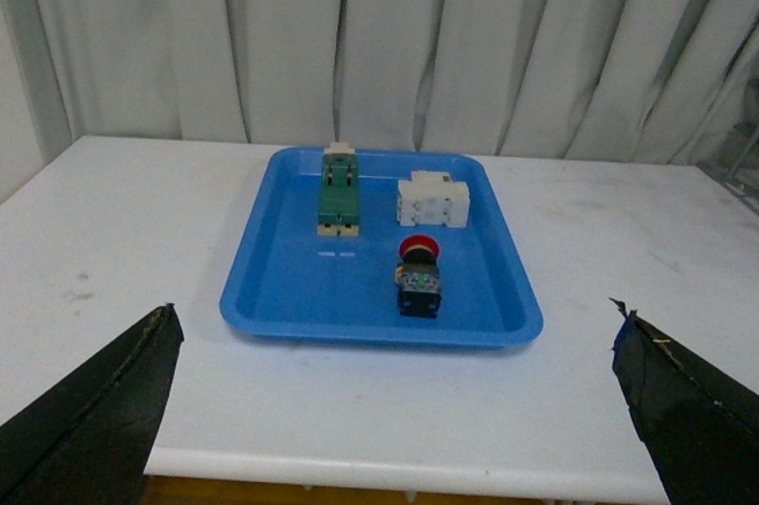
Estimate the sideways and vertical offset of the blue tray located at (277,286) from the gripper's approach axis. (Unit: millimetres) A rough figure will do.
The gripper should go 68 mm left and 250 mm down.
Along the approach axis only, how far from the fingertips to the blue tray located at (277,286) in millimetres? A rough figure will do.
Around 313 mm to go.
